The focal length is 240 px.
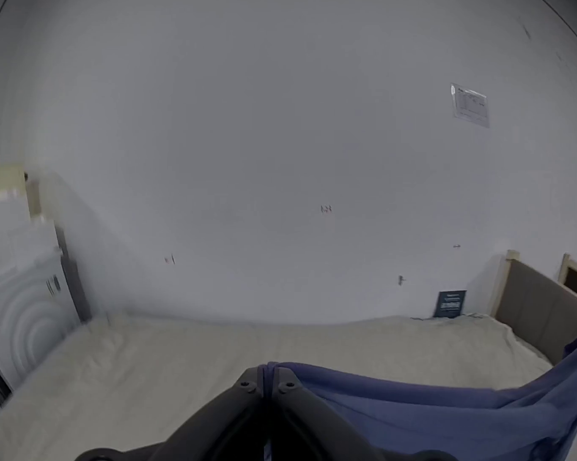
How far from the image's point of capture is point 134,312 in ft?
3.160

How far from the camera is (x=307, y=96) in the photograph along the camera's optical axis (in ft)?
2.629

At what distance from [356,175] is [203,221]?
0.611 m

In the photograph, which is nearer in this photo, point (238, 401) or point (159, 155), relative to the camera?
point (238, 401)

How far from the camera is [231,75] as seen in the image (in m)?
0.781

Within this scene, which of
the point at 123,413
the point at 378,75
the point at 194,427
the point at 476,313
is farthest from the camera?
the point at 476,313

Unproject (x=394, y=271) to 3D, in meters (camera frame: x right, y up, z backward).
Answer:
(0.448, -0.161, -0.934)

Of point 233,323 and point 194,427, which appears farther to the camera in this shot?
point 233,323

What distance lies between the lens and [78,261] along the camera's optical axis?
943 mm

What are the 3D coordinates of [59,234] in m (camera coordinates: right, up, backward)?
(-1.254, 0.036, -0.913)

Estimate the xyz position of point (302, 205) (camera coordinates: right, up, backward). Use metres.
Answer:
(0.053, 0.095, -0.887)

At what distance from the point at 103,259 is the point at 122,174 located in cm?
44.0

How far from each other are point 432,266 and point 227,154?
95.8 centimetres

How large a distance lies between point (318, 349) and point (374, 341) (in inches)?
8.65

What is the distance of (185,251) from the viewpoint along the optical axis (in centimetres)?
92.7

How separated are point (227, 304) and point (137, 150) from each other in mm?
769

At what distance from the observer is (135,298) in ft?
3.201

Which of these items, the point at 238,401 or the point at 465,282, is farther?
the point at 465,282

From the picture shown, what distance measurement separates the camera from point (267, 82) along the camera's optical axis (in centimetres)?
79.0

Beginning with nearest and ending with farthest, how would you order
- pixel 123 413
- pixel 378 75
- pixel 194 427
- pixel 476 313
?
1. pixel 194 427
2. pixel 123 413
3. pixel 378 75
4. pixel 476 313

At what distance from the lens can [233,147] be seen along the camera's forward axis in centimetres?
84.4

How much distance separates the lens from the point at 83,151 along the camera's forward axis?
0.827m

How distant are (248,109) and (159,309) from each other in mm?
958
